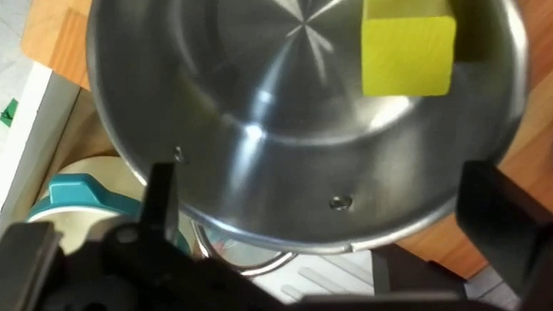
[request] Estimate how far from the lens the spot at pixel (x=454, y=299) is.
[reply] 101 millimetres
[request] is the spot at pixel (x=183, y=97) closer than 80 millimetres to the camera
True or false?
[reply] false
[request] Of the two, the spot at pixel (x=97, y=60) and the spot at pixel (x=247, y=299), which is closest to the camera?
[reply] the spot at pixel (x=247, y=299)
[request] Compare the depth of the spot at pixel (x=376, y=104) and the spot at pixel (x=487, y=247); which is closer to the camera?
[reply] the spot at pixel (x=487, y=247)
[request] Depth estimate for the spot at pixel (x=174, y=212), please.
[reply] 136 millimetres
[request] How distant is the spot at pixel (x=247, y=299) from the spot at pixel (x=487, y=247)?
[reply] 90 millimetres
